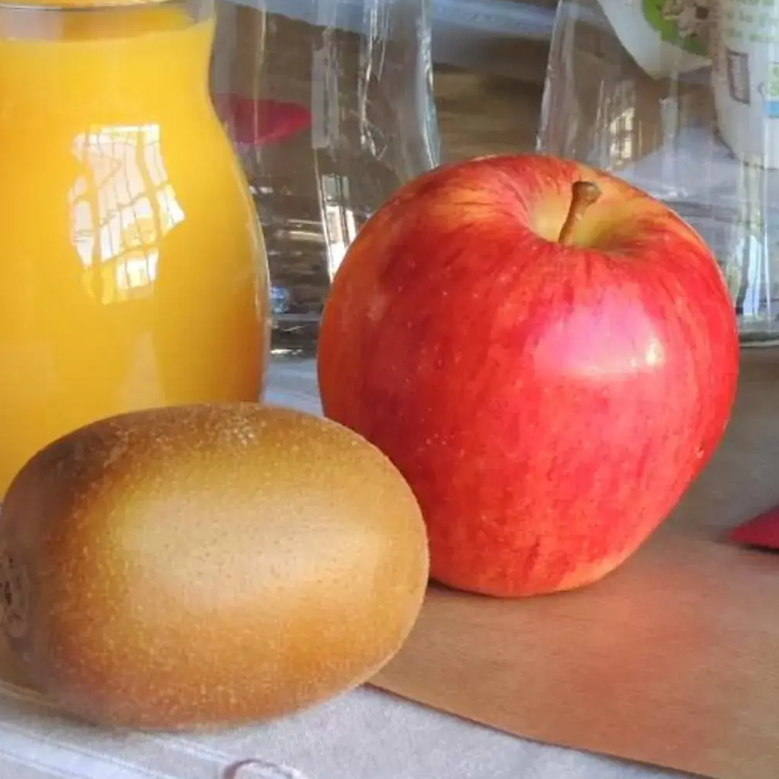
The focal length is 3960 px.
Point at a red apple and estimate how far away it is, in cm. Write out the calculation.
Pixel: (530, 365)
Edges: (474, 160), (591, 579)
Apparent size = √((591 - 474)² + (579 - 160)²) = 435 px
Actual size ≈ 8.6 cm
Distance from the camera = focal length × actual size / apparent size = 3960 × 8.6 / 435 = 78.3 cm
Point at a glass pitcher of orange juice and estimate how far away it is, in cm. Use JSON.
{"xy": [34, 186], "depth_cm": 79.9}
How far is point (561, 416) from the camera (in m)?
0.78
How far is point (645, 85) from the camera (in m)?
0.92
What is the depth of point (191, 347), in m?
0.81
